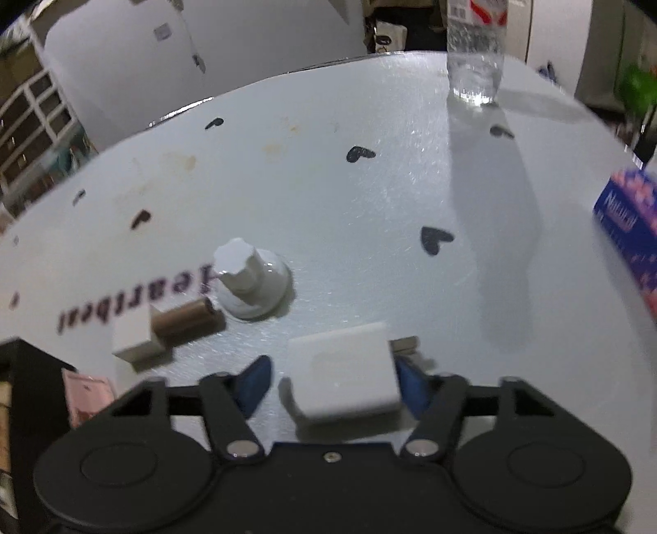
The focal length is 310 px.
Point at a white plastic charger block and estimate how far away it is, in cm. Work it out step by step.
Pixel: (344, 374)
Edge pixels: (334, 330), (350, 419)
Apparent size = sqrt((350 - 334)^2 + (419 - 330)^2) = 90 px
Actual size ≈ 4.0 cm
Depth = focal length * actual size / apparent size = 310 * 4.0 / 90 = 13.8 cm
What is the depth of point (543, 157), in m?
0.234
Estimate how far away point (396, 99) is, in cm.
31.0
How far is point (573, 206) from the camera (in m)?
0.200
